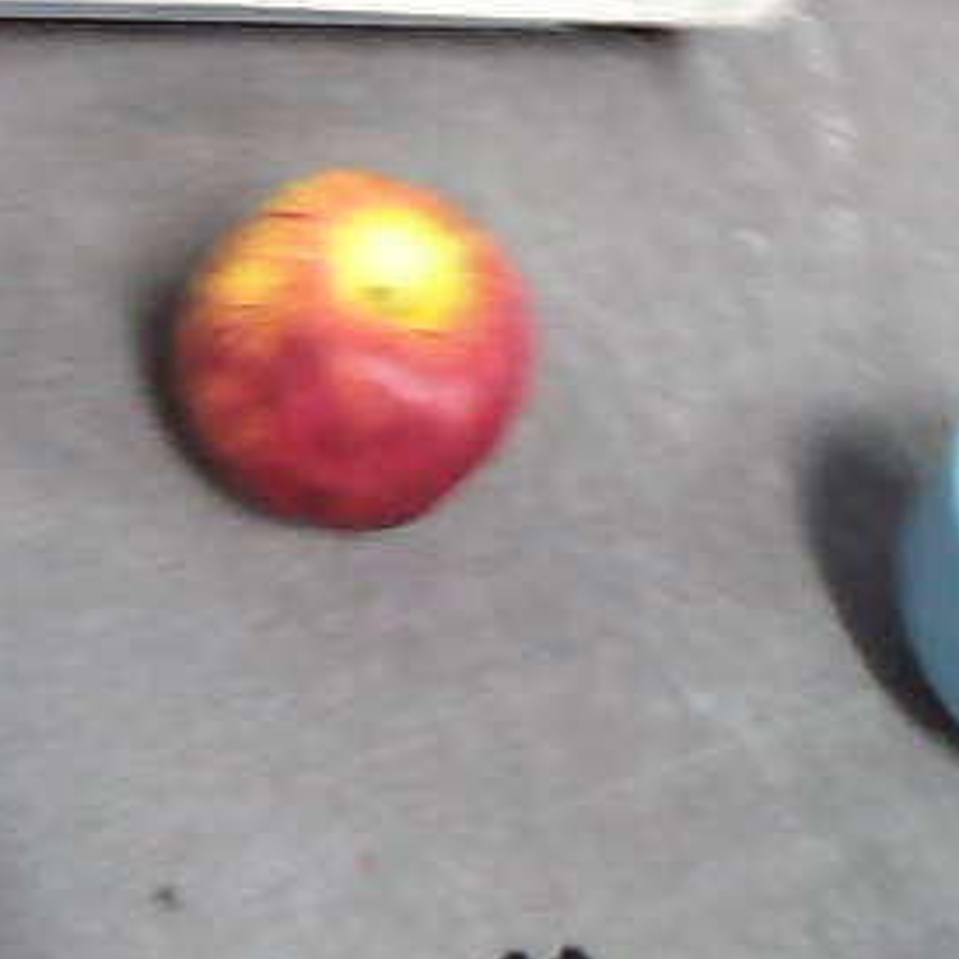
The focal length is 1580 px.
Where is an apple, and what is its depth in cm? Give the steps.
Location: (355, 327)
Edge pixels: (223, 478), (475, 226)
Apparent size = sqrt((475 - 223)^2 + (478 - 226)^2) = 356 px
Real size: about 7.9 cm
Depth = focal length * real size / apparent size = 1580 * 7.9 / 356 = 35.1 cm
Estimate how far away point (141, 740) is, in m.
0.327
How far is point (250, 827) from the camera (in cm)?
32.9
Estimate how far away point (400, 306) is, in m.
0.328
